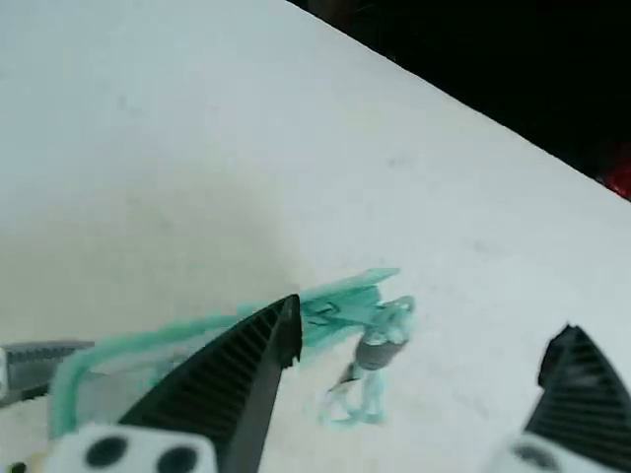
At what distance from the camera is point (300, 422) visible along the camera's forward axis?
0.324 metres

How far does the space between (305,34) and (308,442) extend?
37.9cm

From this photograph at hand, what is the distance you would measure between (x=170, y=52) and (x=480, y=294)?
0.365 meters

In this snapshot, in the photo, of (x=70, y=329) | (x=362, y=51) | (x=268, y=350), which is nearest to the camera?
(x=268, y=350)

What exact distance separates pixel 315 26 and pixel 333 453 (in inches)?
15.74

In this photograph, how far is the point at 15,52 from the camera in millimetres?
414

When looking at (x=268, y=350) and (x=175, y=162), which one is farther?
(x=175, y=162)

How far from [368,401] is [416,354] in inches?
2.10

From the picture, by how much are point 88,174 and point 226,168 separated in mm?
113

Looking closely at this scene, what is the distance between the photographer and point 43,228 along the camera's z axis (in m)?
0.354

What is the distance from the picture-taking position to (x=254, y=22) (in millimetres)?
456

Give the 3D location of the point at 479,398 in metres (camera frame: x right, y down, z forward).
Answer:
(0.120, 0.125, 0.344)

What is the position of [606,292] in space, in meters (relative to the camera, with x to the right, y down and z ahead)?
(0.245, 0.048, 0.387)

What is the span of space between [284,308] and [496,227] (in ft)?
1.025

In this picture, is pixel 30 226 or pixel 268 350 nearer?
pixel 268 350

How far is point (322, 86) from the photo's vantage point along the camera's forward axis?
43.4 cm

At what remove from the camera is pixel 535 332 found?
1.208 ft

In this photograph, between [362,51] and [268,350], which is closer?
[268,350]

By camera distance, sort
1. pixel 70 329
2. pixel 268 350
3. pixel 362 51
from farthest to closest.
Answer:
pixel 362 51
pixel 70 329
pixel 268 350

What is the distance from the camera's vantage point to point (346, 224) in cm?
38.4

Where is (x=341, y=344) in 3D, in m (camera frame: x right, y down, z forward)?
(0.013, 0.084, 0.347)

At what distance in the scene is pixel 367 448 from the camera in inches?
12.65

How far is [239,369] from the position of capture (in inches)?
4.04
